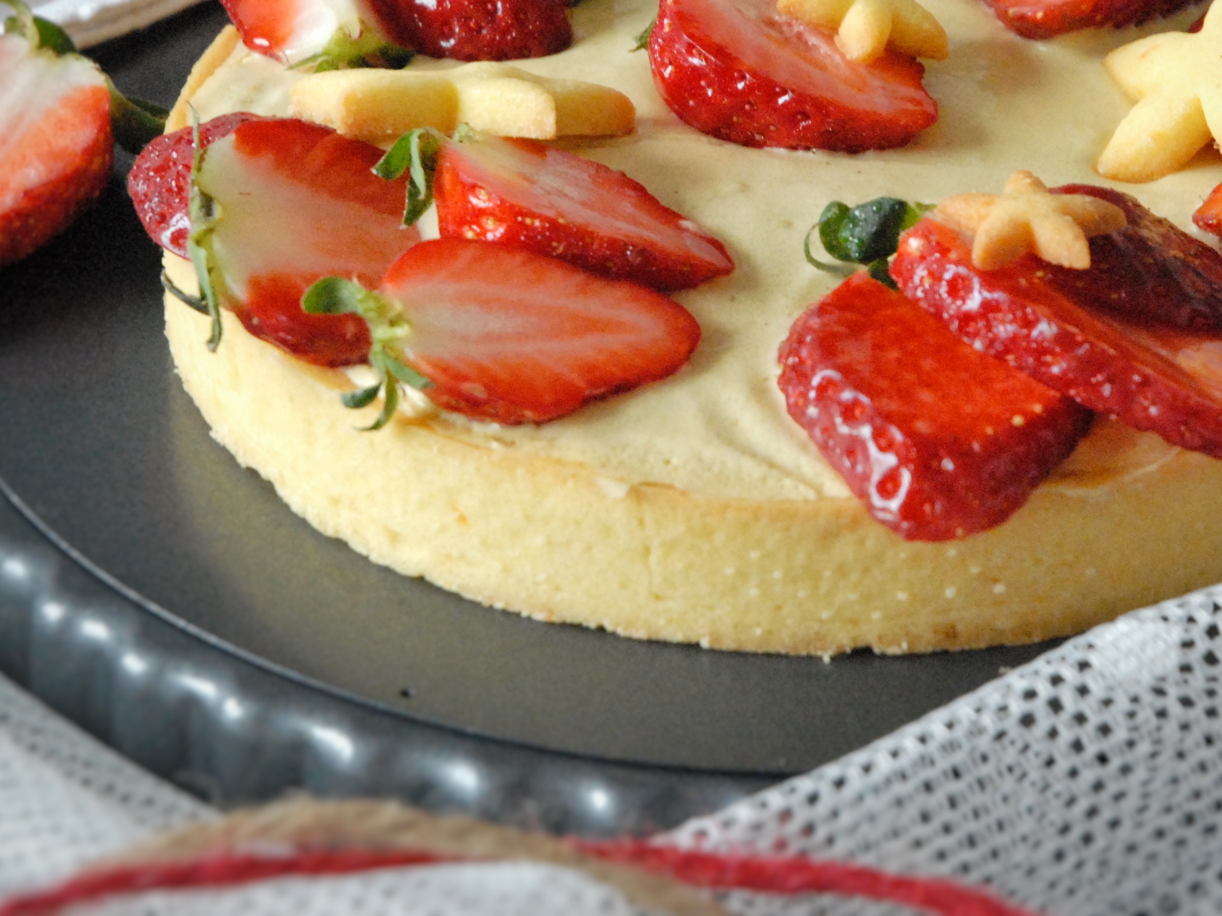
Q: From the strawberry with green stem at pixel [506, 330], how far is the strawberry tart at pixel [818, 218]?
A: 1.8 inches
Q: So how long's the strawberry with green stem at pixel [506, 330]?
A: 1.7 inches
